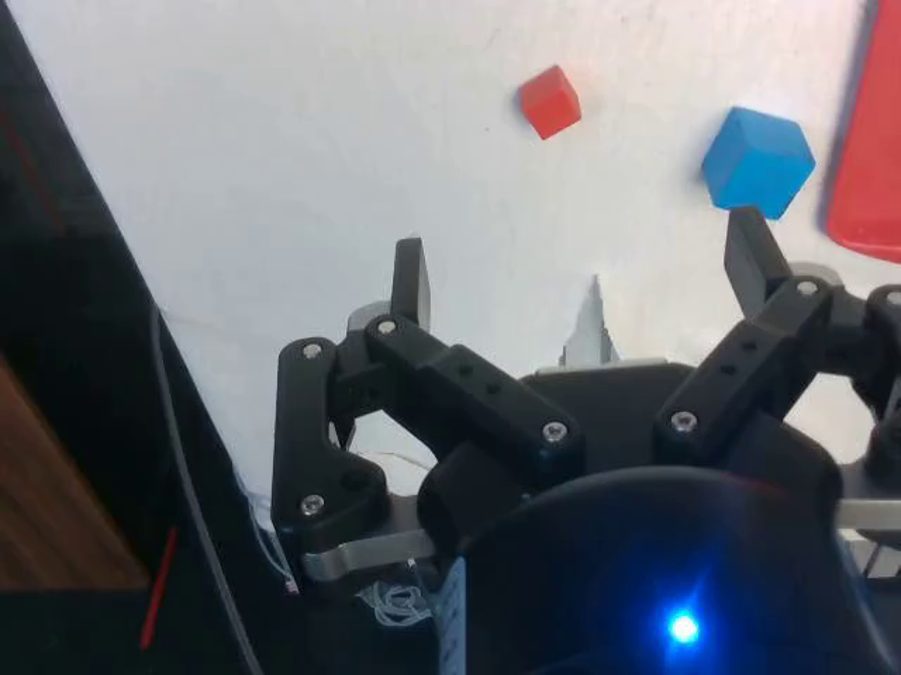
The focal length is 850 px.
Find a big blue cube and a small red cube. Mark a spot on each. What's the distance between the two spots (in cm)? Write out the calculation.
Big blue cube: pixel (759, 161), depth: about 55.0 cm
Small red cube: pixel (551, 101), depth: about 54.9 cm
Difference across the image: about 13.8 cm
Depth difference = 55.0 - 54.9 = 0.1 cm
Straight-line distance = sqrt(difference across the image^2 + depth difference^2) = sqrt(13.8^2 + 0.1^2) = 13.8 cm
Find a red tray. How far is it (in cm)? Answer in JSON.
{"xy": [870, 155], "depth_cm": 60.2}
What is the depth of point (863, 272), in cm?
68.3
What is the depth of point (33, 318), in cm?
157.7
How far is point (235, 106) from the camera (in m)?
0.59
